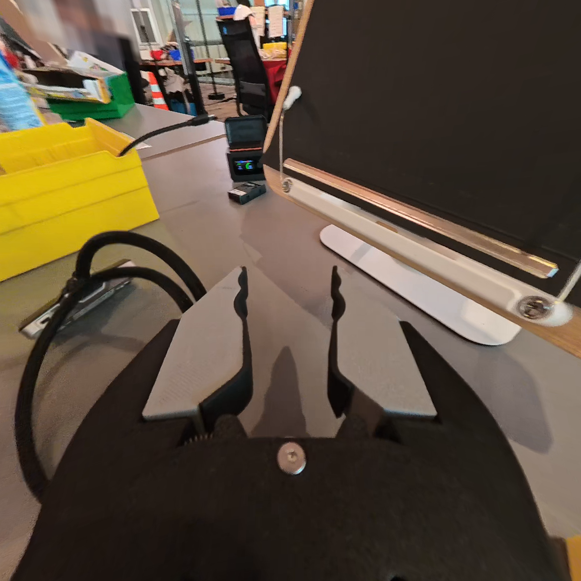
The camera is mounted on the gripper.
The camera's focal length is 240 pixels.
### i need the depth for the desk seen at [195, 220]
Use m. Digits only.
0.367

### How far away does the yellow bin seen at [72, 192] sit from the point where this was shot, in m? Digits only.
0.281

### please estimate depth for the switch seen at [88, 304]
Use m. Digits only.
0.236

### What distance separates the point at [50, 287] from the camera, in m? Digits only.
0.276

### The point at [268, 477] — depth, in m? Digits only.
0.047

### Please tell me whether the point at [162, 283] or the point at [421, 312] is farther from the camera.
point at [421, 312]

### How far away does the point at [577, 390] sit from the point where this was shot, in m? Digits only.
0.179

